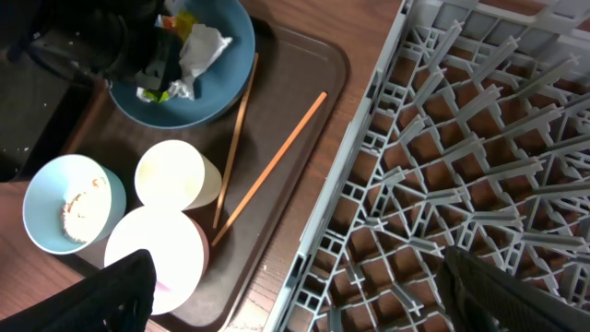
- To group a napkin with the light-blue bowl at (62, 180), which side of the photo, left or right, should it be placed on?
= left
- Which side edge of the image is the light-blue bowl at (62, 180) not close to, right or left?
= right
